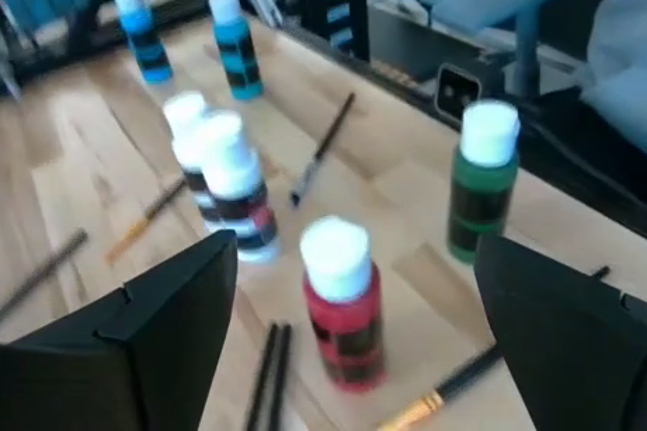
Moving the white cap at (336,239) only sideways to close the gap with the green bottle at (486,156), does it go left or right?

Right

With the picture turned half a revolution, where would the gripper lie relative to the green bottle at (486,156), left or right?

Right

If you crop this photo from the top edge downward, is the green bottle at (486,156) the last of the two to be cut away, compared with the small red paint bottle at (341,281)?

No

